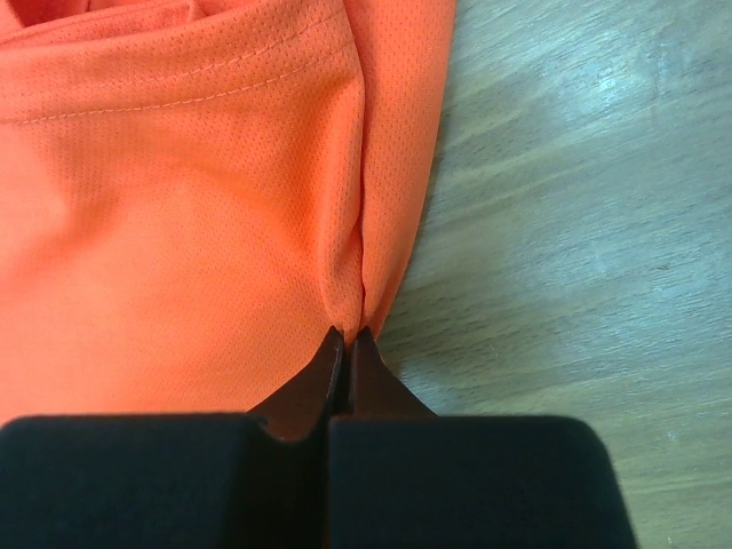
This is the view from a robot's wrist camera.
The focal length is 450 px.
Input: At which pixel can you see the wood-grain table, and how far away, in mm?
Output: [572, 229], 127mm
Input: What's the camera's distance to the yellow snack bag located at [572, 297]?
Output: I can't see the yellow snack bag here.
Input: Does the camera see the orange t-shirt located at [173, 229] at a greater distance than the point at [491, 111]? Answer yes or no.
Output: yes
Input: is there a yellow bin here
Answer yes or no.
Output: no
